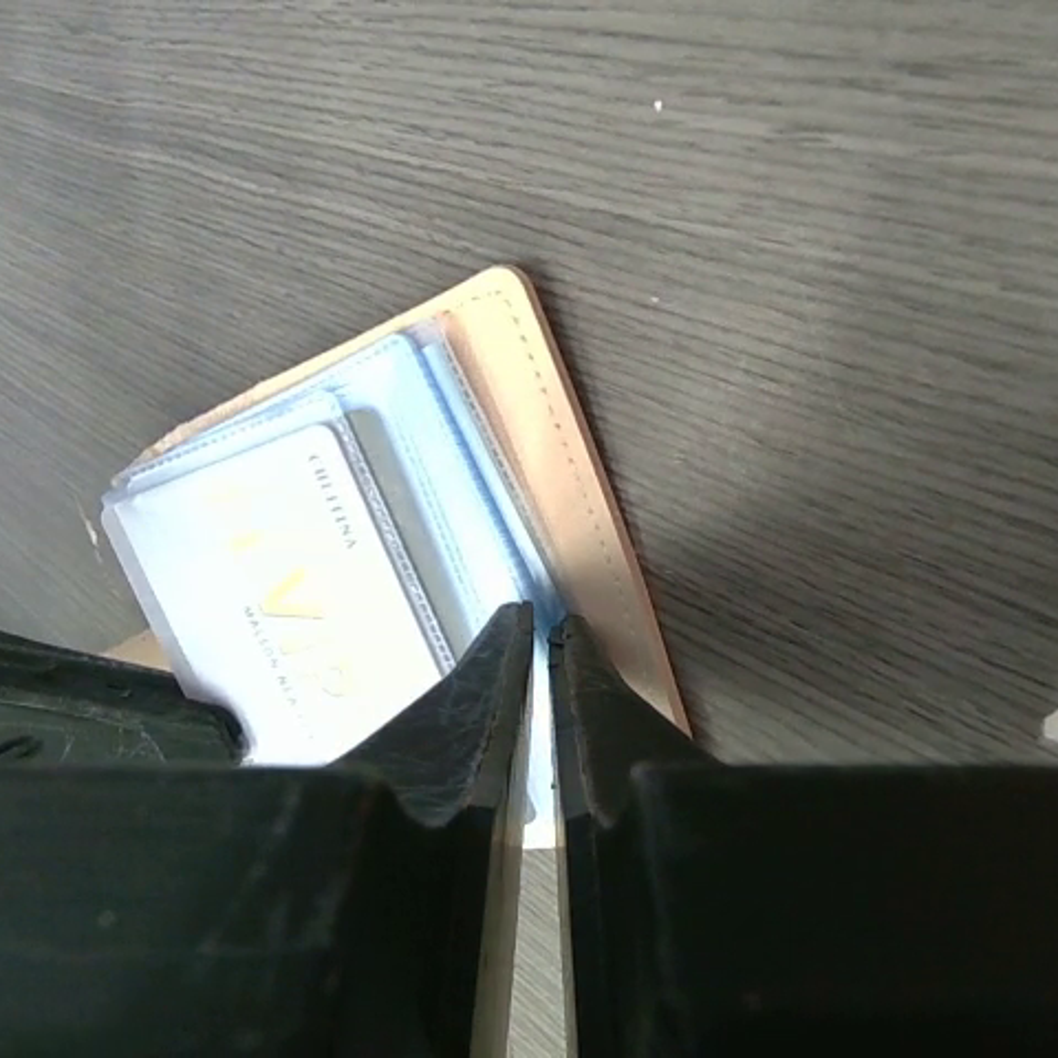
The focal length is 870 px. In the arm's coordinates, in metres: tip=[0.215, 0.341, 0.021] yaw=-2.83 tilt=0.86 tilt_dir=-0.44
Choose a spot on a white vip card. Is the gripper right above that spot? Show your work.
White vip card: at (278, 600)
Where the gripper would land: (538, 632)
Offset right in the image ≈ -0.046 m
Offset up in the image ≈ -0.001 m
Image right, in the arm's axes = (cos(yaw), sin(yaw)) = (cos(-2.83), sin(-2.83)) = (-0.952, -0.307)
Image up, in the arm's axes = (-sin(yaw), cos(yaw)) = (0.307, -0.952)
Move = offset right × image right + offset up × image up = -0.046 × (-0.952, -0.307) + (-0.001) × (0.307, -0.952) = (0.043, 0.015) m
Goal = tip + move = (0.215, 0.341) + (0.043, 0.015) = (0.258, 0.356) m
Distance to move = √(0.043² + 0.015²) = 0.046 m
Lined up (within 0.02 m)? 0.046 ≥ 0.02, so no
